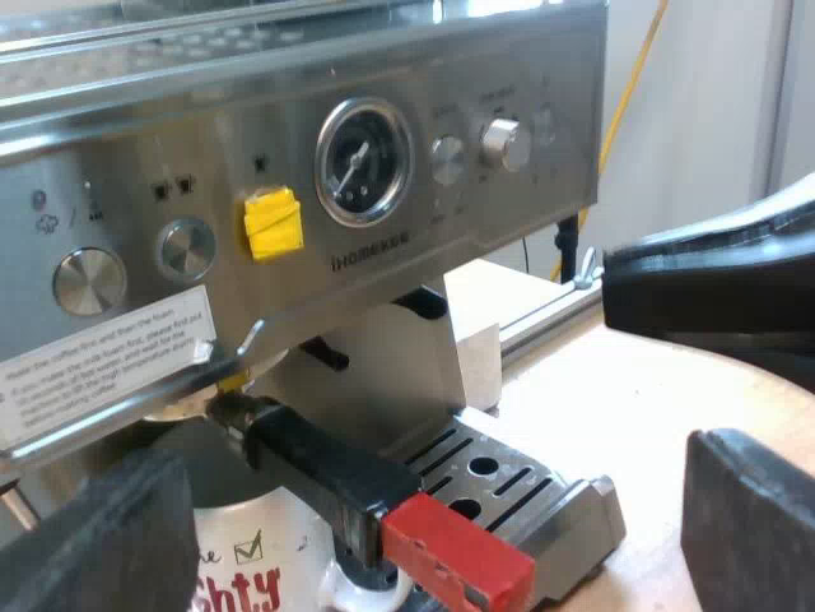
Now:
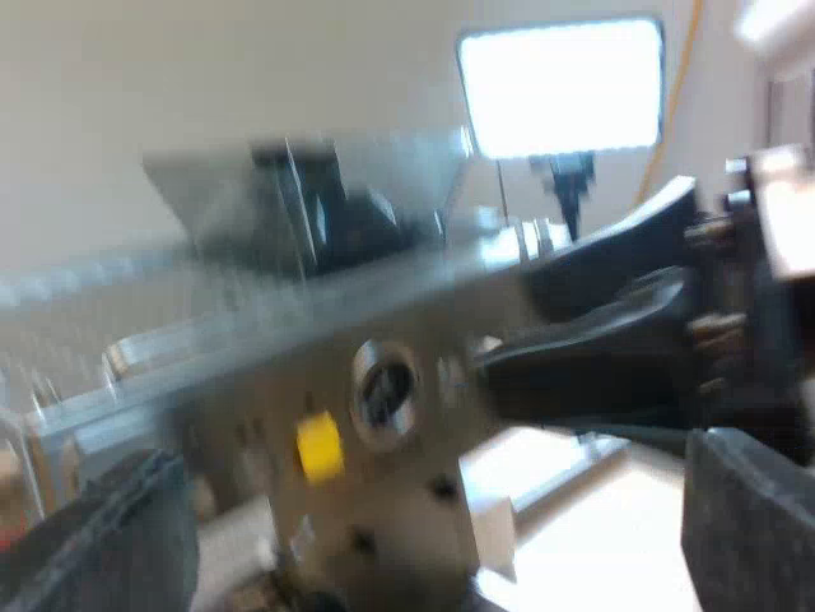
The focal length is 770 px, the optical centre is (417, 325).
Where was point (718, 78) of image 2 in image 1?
out of view
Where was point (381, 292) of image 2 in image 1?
[361, 30]
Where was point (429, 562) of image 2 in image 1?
[408, 392]
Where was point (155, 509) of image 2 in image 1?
on the gripper
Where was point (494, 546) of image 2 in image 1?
[478, 380]
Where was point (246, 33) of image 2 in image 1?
out of view
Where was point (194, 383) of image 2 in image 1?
[89, 111]
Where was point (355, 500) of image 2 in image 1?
[321, 303]
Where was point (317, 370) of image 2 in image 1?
[271, 122]
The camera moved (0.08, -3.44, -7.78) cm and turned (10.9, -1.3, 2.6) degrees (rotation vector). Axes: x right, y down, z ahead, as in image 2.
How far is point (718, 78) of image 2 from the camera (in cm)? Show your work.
Same point in image 1: out of view, so can't triangulate
Estimated depth ≈ 119.7 cm
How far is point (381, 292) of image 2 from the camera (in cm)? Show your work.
Same point in image 1: (361, 30)
Lens distortion: small
Without the rotation = (361, 30) rotated by (-10.9, 1.3, -2.6) degrees = (372, 191)
Disparity in y = 191 - 292 = -101 px
Pixels from centre = 191 - 325 = -134 px
Depth = (focal length * move down - pixels from centre * move ahead) / disparity = (770 * (-3.44) - (-134) * (-7.78)) / (-101) = (-2648.8 - 1042.52) / (-101) = -3691.32 / (-101) = 36.5 cm
